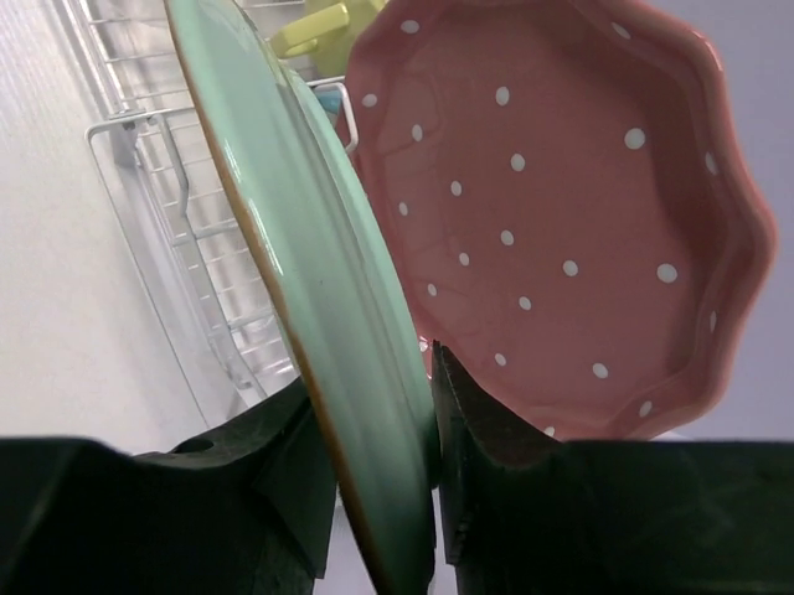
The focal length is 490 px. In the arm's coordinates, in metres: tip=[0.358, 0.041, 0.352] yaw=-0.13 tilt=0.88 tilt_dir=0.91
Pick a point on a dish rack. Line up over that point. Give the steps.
Dish rack: at (200, 275)
Going straight down, the gripper lands at: (207, 268)
Error right in the picture ≈ -0.006 m
Error up in the picture ≈ -0.006 m
Picture right, in the arm's axes = (cos(yaw), sin(yaw)) = (cos(-0.13), sin(-0.13)) = (0.992, -0.130)
Picture up, in the arm's axes = (-sin(yaw), cos(yaw)) = (0.130, 0.992)
Move = error right · picture right + error up · picture up = -0.006 · (0.992, -0.130) + (-0.006) · (0.130, 0.992) = (-0.007, -0.005) m
Goal = tip + move = (0.358, 0.041) + (-0.007, -0.005) = (0.351, 0.036) m
Length of the move = √((-0.007)² + (-0.005)²) = 0.009 m
Lined up before the move (within 0.02 m)? 0.009 < 0.02, so yes
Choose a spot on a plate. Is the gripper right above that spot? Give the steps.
Plate: at (575, 220)
Going straight down, the gripper lands at: (207, 268)
Error right in the picture ≈ 0.073 m
Error up in the picture ≈ 0.042 m
Picture right, in the arm's axes = (cos(yaw), sin(yaw)) = (cos(-0.13), sin(-0.13)) = (0.992, -0.130)
Picture up, in the arm's axes = (-sin(yaw), cos(yaw)) = (0.130, 0.992)
Move = error right · picture right + error up · picture up = 0.073 · (0.992, -0.130) + 0.042 · (0.130, 0.992) = (0.078, 0.032) m
Goal = tip + move = (0.358, 0.041) + (0.078, 0.032) = (0.436, 0.073) m
Length of the move = √(0.078² + 0.032²) = 0.084 m
Lined up (within 0.02 m)? 0.084 ≥ 0.02, so no
